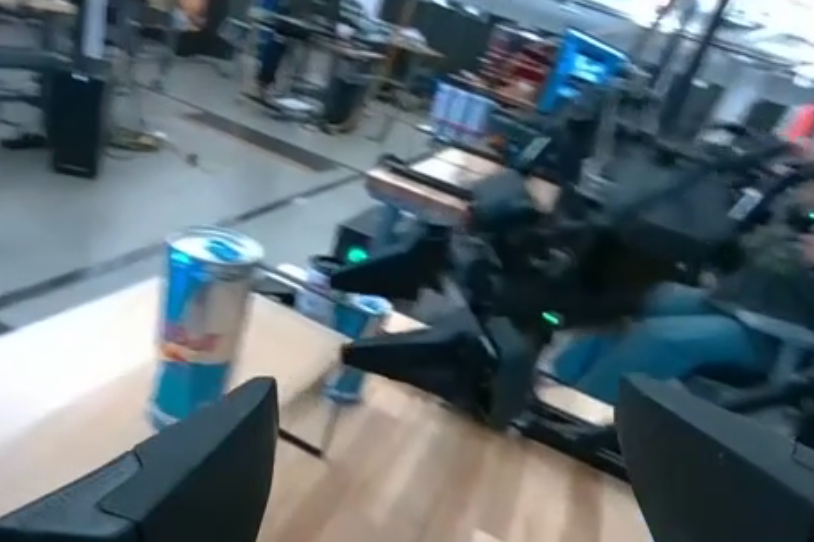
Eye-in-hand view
| the tall canned beverage at (215, 256) L-R distance from jaws | Left: 4.5 inches. |
| the tall canned beverage at (215, 256) offset from the jaw tips along pointing direction | 9.0 inches. |
